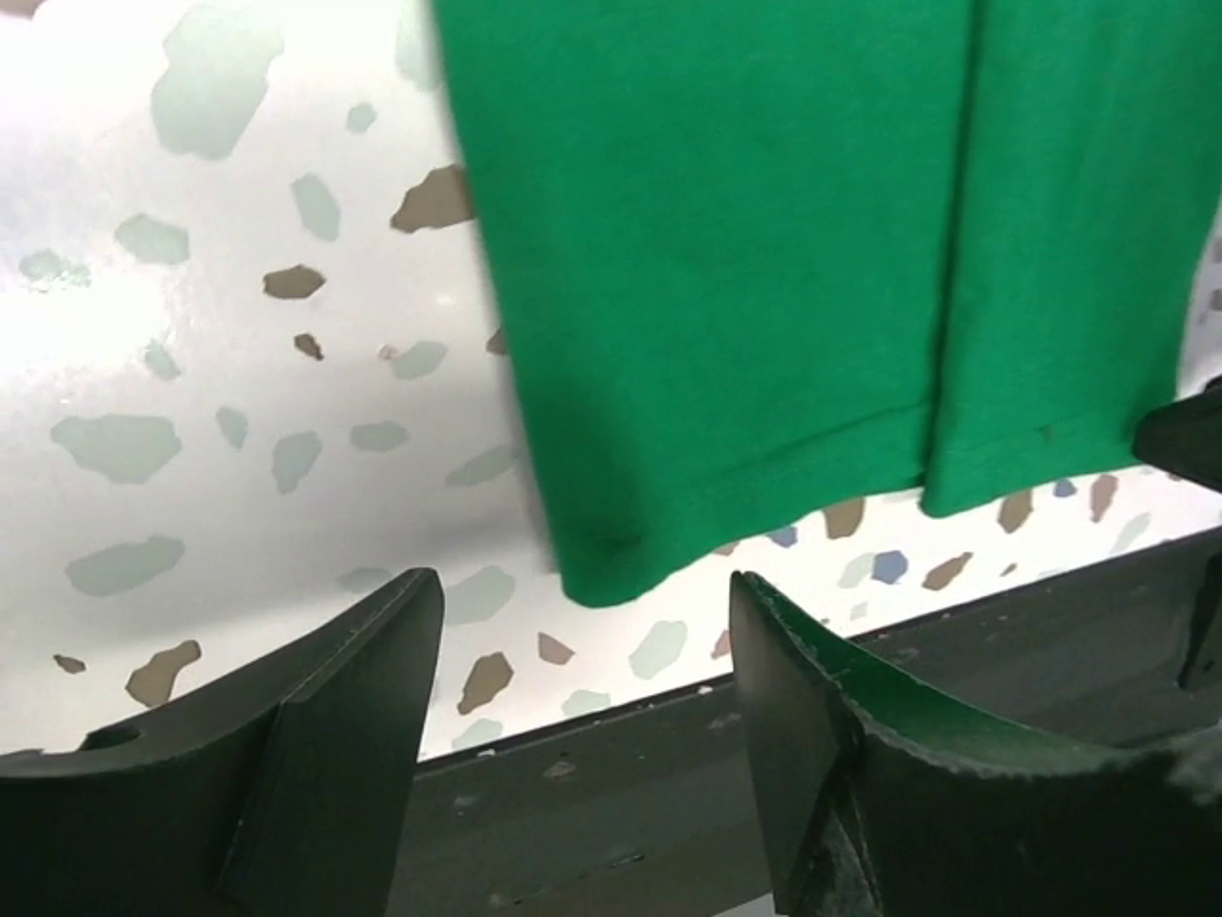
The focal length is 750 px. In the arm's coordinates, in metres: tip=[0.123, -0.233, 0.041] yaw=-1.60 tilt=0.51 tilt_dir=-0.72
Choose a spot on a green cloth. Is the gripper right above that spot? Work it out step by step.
Green cloth: at (728, 190)
Spot straight below the gripper: (543, 517)
Gap right in the image ≈ 0.041 m
Gap up in the image ≈ 0.071 m
Image right, in the arm's axes = (cos(yaw), sin(yaw)) = (cos(-1.60), sin(-1.60)) = (-0.029, -1.000)
Image up, in the arm's axes = (-sin(yaw), cos(yaw)) = (1.000, -0.029)
Move = gap right × image right + gap up × image up = 0.041 × (-0.029, -1.000) + 0.071 × (1.000, -0.029) = (0.070, -0.043) m
Goal = tip + move = (0.123, -0.233) + (0.070, -0.043) = (0.193, -0.276) m
Distance to move = √(0.070² + (-0.043)²) = 0.082 m
Lined up (within 0.02 m)? 0.082 ≥ 0.02, so no
